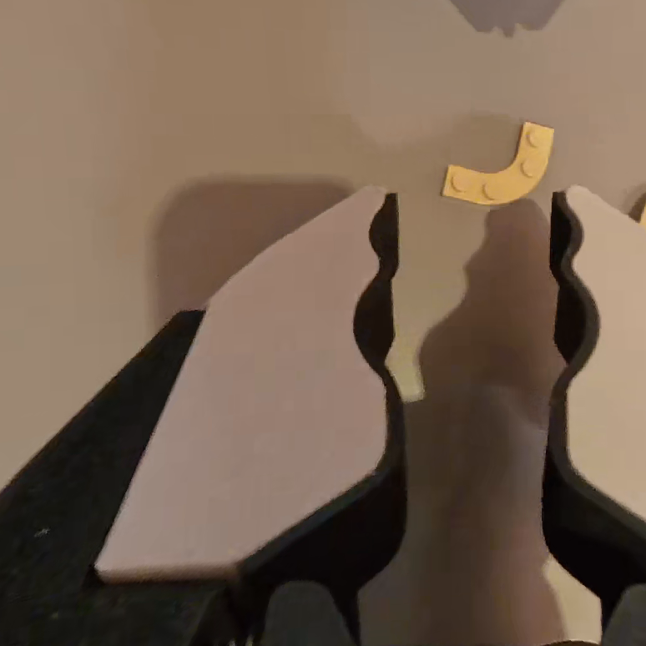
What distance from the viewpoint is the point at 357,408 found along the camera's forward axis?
8.2 cm

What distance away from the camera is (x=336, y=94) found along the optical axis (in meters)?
0.165

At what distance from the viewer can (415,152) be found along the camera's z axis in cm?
16.3

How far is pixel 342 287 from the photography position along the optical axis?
10.0cm

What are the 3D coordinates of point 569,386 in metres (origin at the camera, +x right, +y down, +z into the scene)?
(0.031, 0.008, 0.079)

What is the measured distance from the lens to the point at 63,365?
164 mm

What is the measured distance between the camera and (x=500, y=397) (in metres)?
0.156

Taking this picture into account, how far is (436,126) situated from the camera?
0.163m

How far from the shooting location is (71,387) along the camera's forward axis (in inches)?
6.43

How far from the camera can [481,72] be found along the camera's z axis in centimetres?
16.3
